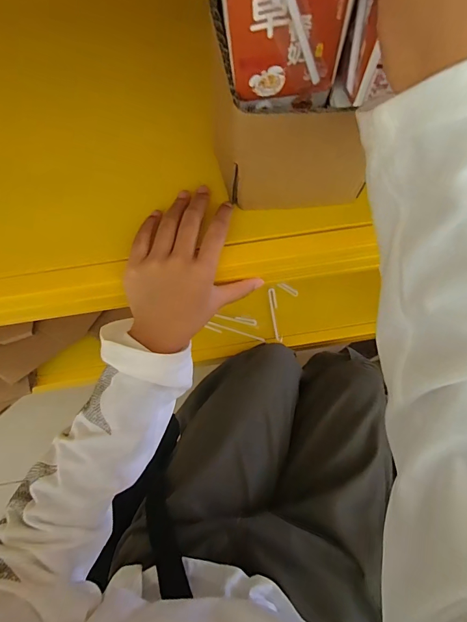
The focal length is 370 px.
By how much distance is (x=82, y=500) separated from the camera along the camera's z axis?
301 mm

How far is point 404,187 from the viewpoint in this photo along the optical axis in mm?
188

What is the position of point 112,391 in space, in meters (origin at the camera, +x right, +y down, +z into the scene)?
(-0.101, 0.067, 0.308)

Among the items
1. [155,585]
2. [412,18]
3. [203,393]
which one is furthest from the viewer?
[203,393]

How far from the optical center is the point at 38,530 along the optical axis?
292 millimetres

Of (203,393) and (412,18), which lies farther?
(203,393)

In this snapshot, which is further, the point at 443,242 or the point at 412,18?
the point at 443,242

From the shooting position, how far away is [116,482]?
1.029 ft

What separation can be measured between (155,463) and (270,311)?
317 millimetres

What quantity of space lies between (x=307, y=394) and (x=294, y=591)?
263 mm

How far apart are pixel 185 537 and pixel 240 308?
371mm

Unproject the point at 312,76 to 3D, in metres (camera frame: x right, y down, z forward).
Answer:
(0.048, -0.144, 0.227)

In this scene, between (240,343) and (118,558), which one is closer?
(118,558)

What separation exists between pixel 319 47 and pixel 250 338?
0.506 meters

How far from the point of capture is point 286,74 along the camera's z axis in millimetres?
224

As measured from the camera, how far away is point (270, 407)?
54.7 cm

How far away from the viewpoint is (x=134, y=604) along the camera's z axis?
32.4cm

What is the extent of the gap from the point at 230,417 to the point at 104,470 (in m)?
0.265

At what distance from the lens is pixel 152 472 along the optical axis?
54.5cm

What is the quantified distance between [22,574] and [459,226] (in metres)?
0.361

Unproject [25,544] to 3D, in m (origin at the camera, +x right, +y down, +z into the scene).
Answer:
(-0.161, 0.180, 0.285)

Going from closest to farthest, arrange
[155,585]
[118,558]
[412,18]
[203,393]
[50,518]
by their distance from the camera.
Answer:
1. [412,18]
2. [50,518]
3. [155,585]
4. [118,558]
5. [203,393]

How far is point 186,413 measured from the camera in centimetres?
62.1
